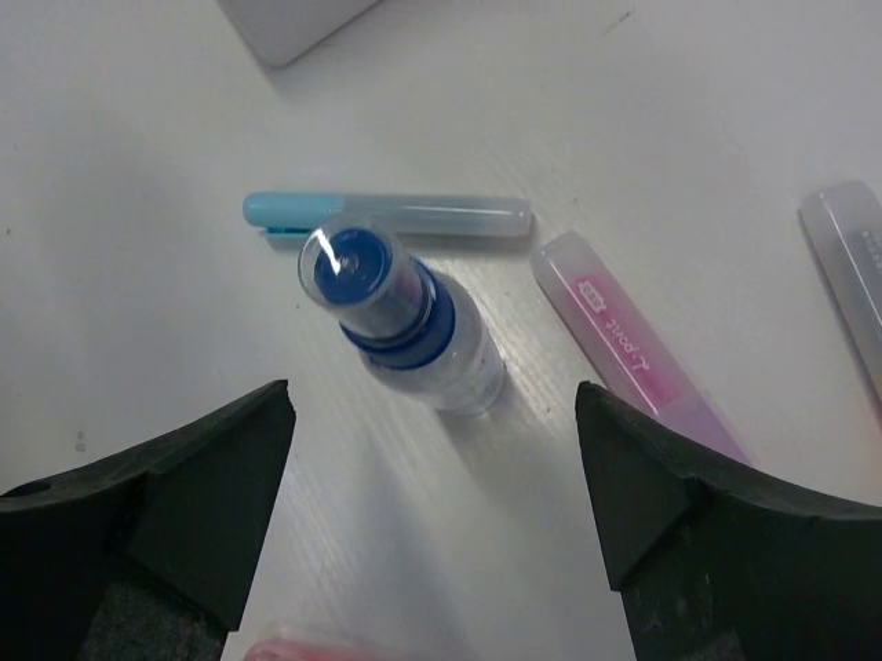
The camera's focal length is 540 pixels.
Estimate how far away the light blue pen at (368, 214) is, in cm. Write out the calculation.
Physical size ≈ 11.7 cm
Endpoints: (244, 214), (531, 214)
Size in the image = 531 − 244 = 287 px
Depth = focal length × physical size ÷ size in the image = 540 × 11.7 ÷ 287 = 22.0 cm
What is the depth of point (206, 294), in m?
0.237
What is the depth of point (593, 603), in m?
0.184
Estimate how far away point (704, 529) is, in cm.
7.2
